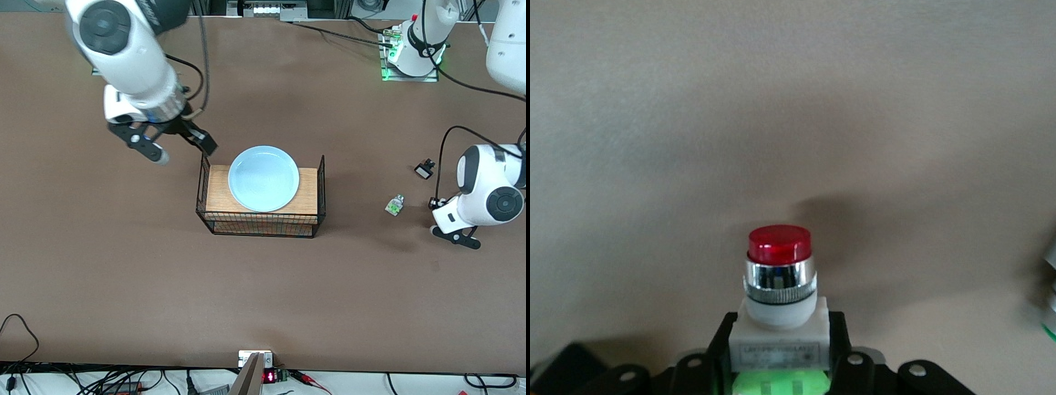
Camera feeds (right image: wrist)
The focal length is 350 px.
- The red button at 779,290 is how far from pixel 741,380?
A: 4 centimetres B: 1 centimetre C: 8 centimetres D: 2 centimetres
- A: 4 centimetres
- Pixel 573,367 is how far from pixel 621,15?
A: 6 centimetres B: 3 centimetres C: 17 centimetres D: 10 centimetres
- C: 17 centimetres
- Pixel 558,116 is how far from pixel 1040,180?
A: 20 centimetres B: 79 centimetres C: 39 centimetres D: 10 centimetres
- A: 20 centimetres
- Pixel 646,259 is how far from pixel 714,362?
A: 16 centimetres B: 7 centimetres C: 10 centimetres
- B: 7 centimetres
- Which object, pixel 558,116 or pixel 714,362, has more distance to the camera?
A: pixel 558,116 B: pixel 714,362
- A: pixel 558,116
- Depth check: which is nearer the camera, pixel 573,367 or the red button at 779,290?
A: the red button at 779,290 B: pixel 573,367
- A: the red button at 779,290
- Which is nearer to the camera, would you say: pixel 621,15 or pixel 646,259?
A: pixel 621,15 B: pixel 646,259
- A: pixel 621,15
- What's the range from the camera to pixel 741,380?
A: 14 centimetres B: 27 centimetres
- A: 14 centimetres
